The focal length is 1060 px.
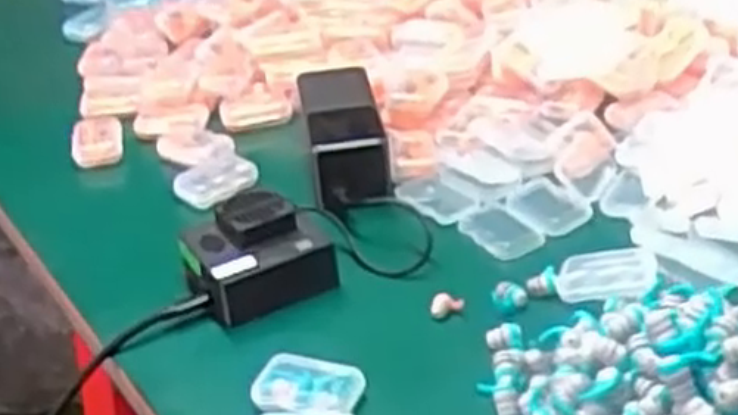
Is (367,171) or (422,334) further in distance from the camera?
(367,171)

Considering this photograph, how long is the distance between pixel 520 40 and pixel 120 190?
1.072ft

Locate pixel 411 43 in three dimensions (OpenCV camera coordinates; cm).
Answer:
(3.6, -13.6, 89.4)

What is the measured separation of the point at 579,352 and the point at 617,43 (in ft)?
1.221

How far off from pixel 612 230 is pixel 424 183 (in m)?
0.135

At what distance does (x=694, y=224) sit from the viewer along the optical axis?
2.072ft

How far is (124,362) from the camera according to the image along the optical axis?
0.609 m

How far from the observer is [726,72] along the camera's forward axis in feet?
2.526

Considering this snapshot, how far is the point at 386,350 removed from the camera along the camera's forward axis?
2.047ft

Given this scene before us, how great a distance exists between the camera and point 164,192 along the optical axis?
781 millimetres

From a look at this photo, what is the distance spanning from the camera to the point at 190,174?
0.768 metres

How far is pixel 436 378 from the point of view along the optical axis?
0.611 meters

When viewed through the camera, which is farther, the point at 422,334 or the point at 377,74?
the point at 377,74

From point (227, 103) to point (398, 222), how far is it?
21.8 cm

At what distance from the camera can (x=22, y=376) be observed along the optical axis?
1.819 m

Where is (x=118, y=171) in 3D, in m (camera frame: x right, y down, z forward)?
(-0.195, -0.028, 0.833)

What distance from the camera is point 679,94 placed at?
0.795 metres

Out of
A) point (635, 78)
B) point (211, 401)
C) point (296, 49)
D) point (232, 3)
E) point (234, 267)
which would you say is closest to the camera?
point (211, 401)

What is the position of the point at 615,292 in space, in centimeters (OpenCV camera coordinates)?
(14.0, 4.8, 59.9)

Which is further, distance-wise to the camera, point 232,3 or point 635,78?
point 232,3

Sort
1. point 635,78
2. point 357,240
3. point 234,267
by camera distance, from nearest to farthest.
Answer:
point 234,267 < point 357,240 < point 635,78

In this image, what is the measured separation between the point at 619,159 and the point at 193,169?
301 mm

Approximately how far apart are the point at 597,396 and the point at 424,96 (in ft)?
1.219
